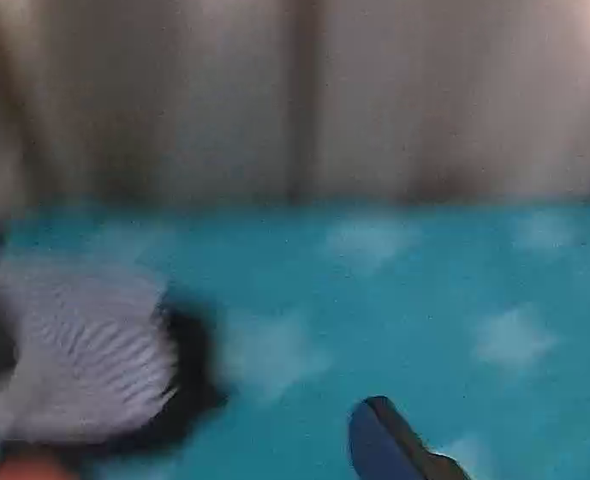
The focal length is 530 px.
| depth at the surface at x=128, y=125 (millimeters) | 296 |
| the surface at x=509, y=443 z distance from camera (millimeters) | 249 |
| the surface at x=128, y=125 → the surface at x=352, y=234 length (millimeters) | 151 |
| nearer to lens (the surface at x=251, y=53 / the surface at x=352, y=234) | surface at x=251, y=53 |
| sensor-to-surface at x=332, y=296 distance (millimeters) | 295 |
| the surface at x=179, y=231 depth from viewpoint (millimeters) | 312 |
| distance camera to the surface at x=277, y=118 (millimeters) | 306 |
